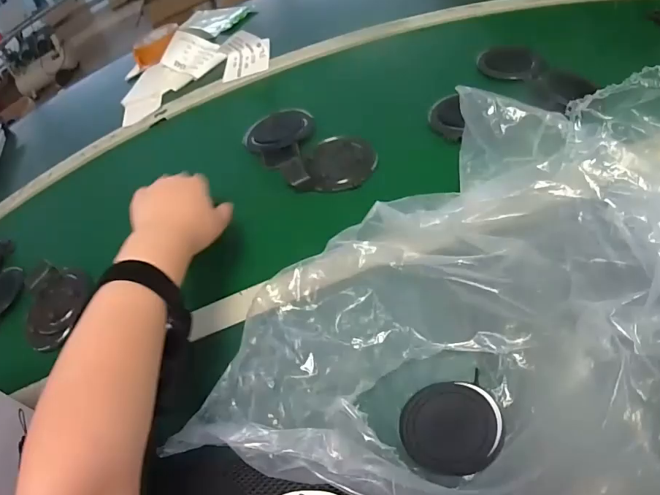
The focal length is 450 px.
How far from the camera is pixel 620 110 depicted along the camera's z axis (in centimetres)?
24.9

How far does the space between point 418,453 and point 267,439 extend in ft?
0.33

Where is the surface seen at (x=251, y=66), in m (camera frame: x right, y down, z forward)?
(-0.134, -0.304, 0.703)

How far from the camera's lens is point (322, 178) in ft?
1.62

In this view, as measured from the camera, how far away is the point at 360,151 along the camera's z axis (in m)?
0.51

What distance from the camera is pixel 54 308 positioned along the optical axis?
0.46 m

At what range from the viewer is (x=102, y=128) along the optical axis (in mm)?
750

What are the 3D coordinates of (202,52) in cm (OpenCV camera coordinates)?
(-23.9, -36.3, 75.3)

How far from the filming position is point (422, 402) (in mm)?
290

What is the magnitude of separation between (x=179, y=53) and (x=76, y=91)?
33.7cm

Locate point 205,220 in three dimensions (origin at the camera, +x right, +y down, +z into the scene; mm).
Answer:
(-104, -23, 367)

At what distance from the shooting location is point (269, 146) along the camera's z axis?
533 millimetres

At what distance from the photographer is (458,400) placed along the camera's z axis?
0.926 ft

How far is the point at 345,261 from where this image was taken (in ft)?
1.10
